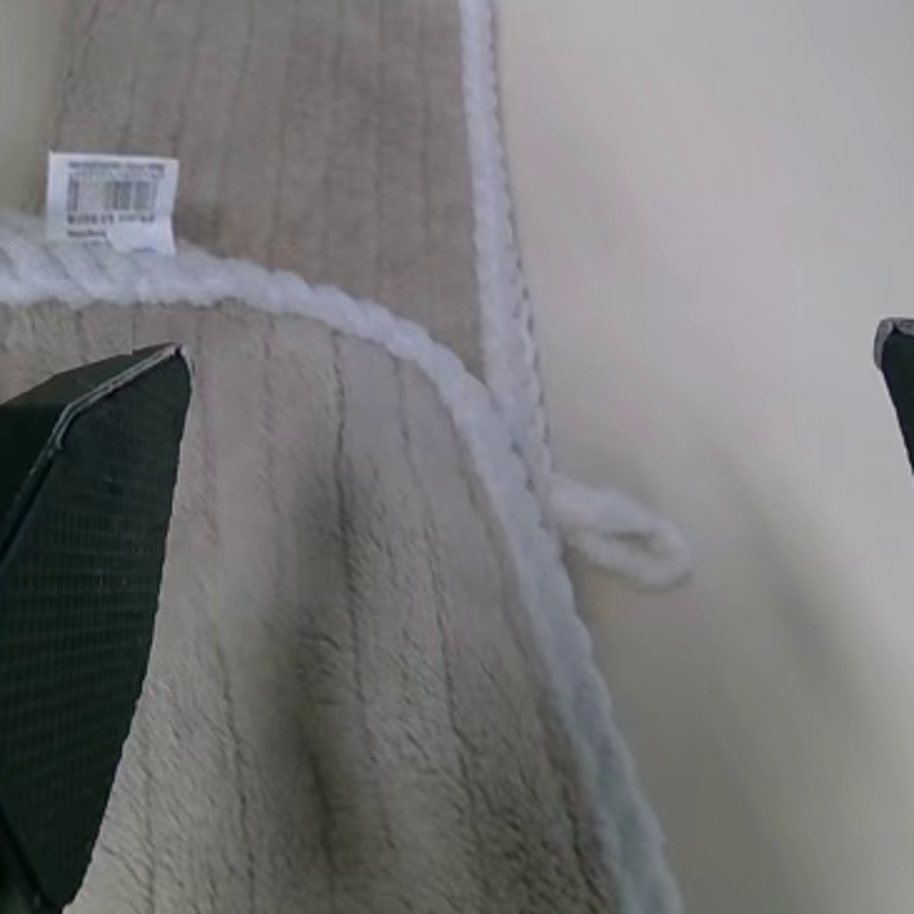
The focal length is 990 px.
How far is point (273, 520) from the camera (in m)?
0.149
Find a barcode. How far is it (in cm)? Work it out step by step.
Position in the image: (116, 198)
Opposite edges: (68, 202), (153, 202)
Apparent size = 153 - 68 = 85 px
True size ≈ 1.5 cm
Depth = focal length * true size / apparent size = 990 * 1.5 / 85 = 17.5 cm
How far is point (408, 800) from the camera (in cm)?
12.7
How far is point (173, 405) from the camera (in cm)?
9.8
